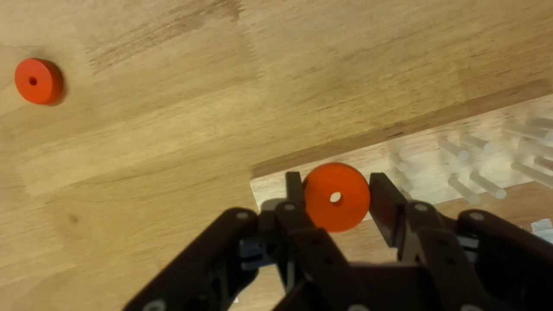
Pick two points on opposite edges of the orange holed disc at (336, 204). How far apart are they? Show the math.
Actual size ≈ 3.6 cm
Opposite edges: (335, 162), (338, 231)
Apparent size = √((338 - 335)² + (231 - 162)²) = 69 px
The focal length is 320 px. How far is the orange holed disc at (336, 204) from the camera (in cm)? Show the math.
Distance = focal length × actual size / apparent size = 320 × 3.6 / 69 = 16.7 cm
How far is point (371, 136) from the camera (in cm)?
23.6
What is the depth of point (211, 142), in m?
0.256
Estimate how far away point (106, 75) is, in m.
0.258
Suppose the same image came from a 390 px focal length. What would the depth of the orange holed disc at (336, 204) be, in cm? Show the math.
Distance = focal length × actual size / apparent size = 390 × 3.6 / 69 = 20.3 cm
